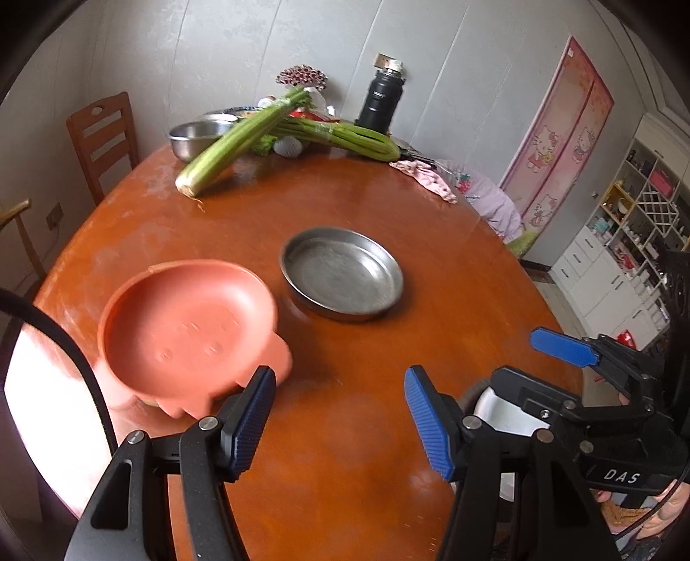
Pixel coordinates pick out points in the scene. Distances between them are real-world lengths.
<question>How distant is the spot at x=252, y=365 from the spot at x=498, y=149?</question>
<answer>173.1 cm.</answer>
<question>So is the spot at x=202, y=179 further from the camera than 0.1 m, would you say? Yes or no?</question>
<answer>Yes.</answer>
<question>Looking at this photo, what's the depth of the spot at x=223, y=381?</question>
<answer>16.1 cm.</answer>
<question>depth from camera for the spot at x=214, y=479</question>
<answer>5.2 cm.</answer>
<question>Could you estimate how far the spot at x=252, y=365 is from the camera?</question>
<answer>16.8 cm.</answer>
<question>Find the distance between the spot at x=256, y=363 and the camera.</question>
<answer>17.0 cm.</answer>
